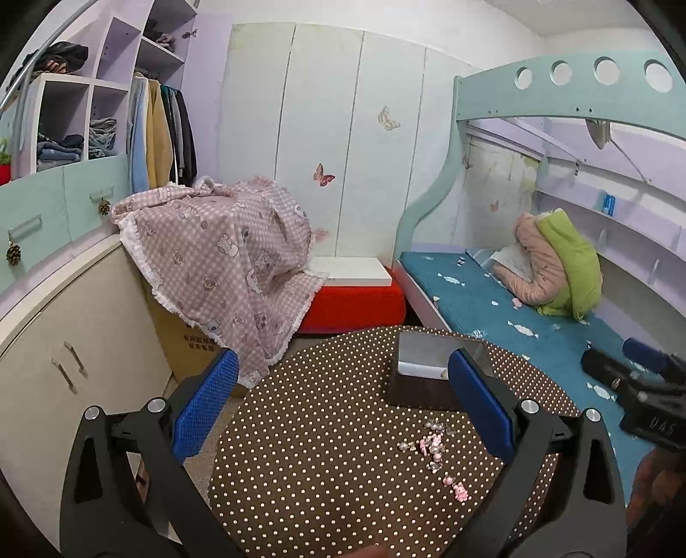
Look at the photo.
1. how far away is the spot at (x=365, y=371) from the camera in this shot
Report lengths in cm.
39.7 cm.
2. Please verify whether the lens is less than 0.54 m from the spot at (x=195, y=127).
Nope.
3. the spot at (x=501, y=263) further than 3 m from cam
Nope.
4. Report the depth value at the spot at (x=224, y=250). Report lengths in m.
0.754 m.
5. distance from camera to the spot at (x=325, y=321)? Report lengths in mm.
1416 mm.
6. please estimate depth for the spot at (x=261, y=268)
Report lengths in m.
0.962 m.
